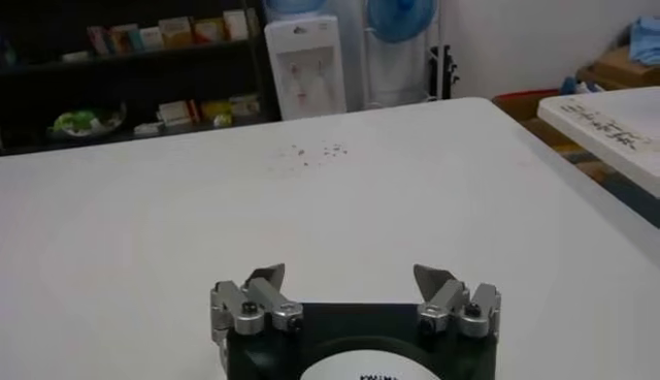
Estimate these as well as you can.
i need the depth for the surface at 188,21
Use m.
1.57

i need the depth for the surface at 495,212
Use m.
0.35

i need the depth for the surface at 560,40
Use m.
1.73

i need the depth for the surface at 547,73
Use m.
1.82

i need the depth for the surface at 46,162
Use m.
0.62

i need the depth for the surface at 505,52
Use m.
1.76

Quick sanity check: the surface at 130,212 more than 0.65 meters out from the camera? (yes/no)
no

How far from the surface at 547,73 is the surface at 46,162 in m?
2.16

